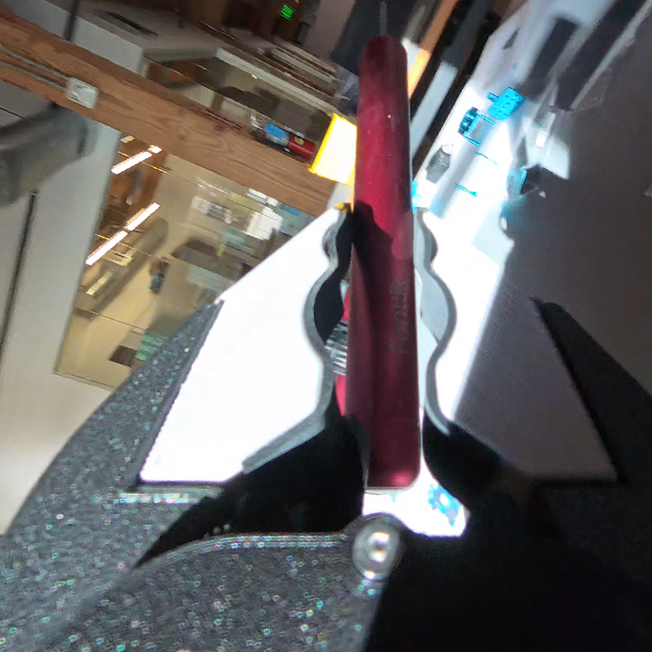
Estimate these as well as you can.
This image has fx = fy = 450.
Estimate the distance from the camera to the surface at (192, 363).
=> 0.09 m
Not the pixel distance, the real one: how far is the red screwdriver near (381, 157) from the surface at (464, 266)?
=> 0.06 m
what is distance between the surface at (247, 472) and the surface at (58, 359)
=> 6.02 m
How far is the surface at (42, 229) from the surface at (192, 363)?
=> 5.23 m
